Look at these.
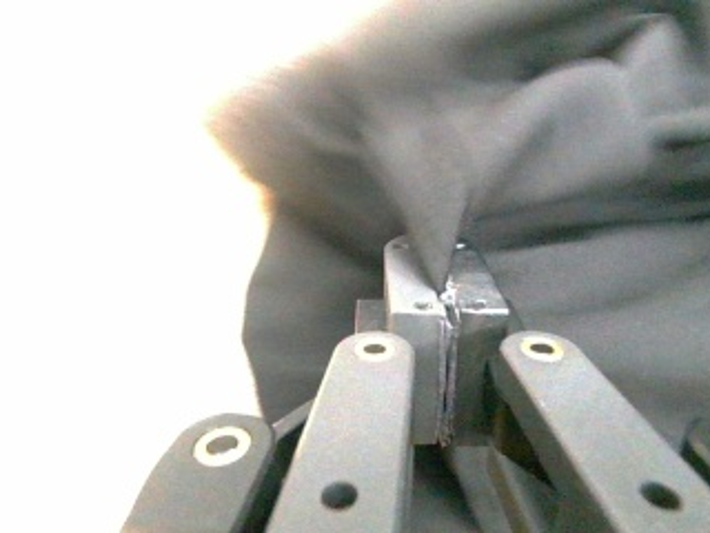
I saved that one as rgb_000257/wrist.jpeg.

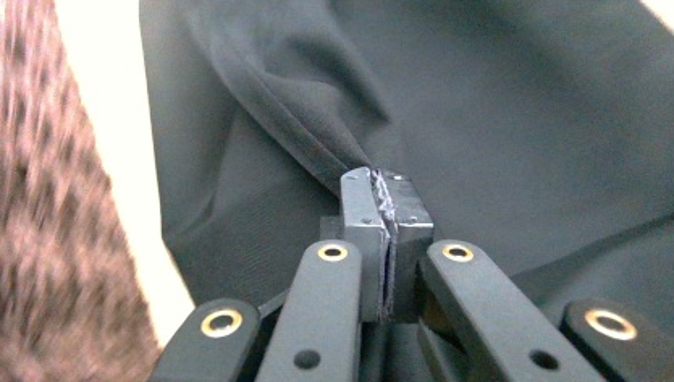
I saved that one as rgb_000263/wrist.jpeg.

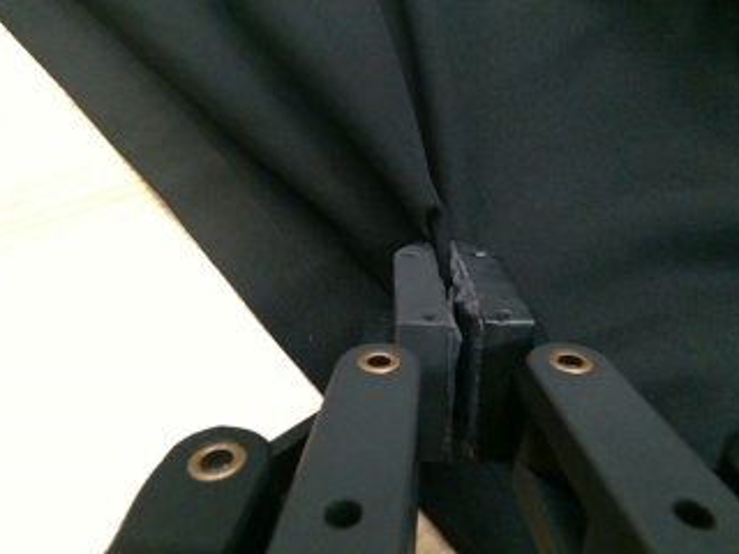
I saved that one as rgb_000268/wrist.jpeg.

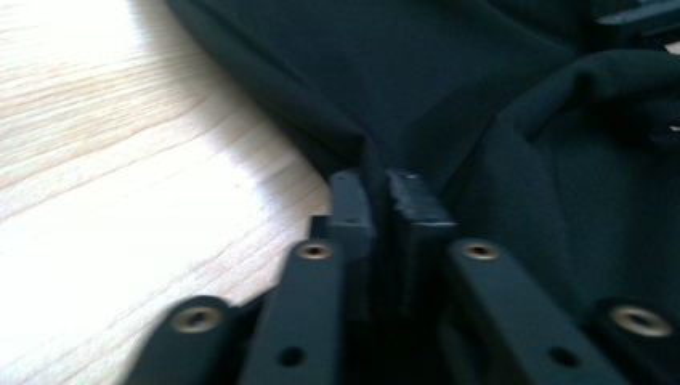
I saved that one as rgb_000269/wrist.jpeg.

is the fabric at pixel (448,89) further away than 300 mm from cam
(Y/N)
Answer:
N
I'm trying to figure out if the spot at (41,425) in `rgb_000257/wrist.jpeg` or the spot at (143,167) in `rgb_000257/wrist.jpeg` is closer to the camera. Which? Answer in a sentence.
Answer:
Of the spot at (143,167) in `rgb_000257/wrist.jpeg` and the spot at (41,425) in `rgb_000257/wrist.jpeg`, the one nearer the lens is the spot at (41,425) in `rgb_000257/wrist.jpeg`.
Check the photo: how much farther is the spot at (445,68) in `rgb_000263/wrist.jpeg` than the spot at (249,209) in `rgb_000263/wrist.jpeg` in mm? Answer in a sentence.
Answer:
The front-to-back separation from the spot at (249,209) in `rgb_000263/wrist.jpeg` back to the spot at (445,68) in `rgb_000263/wrist.jpeg` is 48 mm.
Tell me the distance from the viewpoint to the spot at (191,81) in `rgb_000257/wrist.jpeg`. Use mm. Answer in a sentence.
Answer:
Relative to the camera, the spot at (191,81) in `rgb_000257/wrist.jpeg` sits at a depth of 218 mm.
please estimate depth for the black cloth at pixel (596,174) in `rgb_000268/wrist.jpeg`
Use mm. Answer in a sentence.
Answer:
Along the camera's viewing axis, the black cloth at pixel (596,174) in `rgb_000268/wrist.jpeg` is 141 mm out.
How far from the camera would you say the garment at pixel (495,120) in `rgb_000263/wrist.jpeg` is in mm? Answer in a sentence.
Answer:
In camera coordinates, the garment at pixel (495,120) in `rgb_000263/wrist.jpeg` has a depth of 220 mm.
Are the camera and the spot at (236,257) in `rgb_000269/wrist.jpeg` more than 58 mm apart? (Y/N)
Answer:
Y
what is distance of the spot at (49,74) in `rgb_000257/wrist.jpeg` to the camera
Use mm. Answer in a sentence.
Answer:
In camera coordinates, the spot at (49,74) in `rgb_000257/wrist.jpeg` has a depth of 211 mm.
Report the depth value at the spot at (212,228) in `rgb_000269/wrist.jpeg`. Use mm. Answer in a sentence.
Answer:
The spot at (212,228) in `rgb_000269/wrist.jpeg` appears at a camera distance of 113 mm.
